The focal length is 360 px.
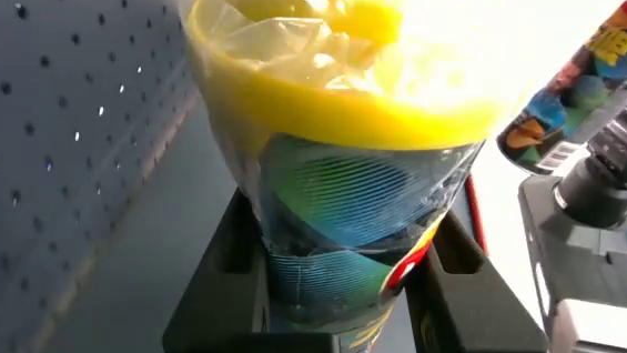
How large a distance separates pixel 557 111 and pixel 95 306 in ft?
1.371

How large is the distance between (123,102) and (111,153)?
4.0cm

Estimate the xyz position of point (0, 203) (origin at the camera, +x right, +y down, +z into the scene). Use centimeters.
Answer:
(-16.3, 1.4, 18.3)

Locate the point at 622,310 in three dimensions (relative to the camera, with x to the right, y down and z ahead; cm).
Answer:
(37.5, 16.3, 44.8)

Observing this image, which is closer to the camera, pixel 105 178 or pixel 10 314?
pixel 10 314

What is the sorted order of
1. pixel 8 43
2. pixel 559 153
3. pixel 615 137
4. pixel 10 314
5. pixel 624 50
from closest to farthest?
pixel 8 43 → pixel 10 314 → pixel 624 50 → pixel 559 153 → pixel 615 137

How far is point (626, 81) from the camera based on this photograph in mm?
305

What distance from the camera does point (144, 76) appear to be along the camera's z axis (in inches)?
11.65

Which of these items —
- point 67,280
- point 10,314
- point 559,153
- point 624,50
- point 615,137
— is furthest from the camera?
point 615,137

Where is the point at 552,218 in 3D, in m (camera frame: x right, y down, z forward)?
(0.348, 0.061, 0.534)

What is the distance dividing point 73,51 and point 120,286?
0.155m

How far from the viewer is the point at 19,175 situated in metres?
0.191

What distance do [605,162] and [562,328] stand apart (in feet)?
0.717

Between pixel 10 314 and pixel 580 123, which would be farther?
pixel 580 123

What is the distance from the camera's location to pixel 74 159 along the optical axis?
23.1 centimetres

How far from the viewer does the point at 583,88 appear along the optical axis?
0.326 meters

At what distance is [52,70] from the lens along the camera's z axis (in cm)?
20.0

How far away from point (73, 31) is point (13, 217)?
0.367 ft

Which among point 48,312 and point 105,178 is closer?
point 48,312

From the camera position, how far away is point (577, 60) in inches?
12.80

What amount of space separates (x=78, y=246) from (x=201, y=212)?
0.290 feet

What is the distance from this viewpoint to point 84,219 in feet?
0.817

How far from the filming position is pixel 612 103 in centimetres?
32.1
